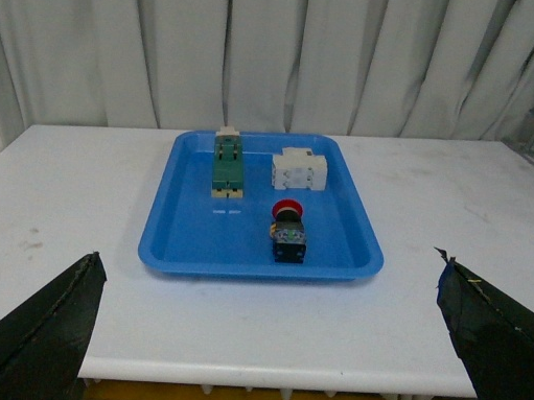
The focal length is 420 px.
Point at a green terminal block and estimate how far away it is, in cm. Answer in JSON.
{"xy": [227, 161], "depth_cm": 60.5}
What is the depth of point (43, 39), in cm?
66.9
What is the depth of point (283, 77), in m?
0.68
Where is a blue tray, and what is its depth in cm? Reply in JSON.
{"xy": [198, 234], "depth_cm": 51.0}
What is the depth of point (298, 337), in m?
0.39
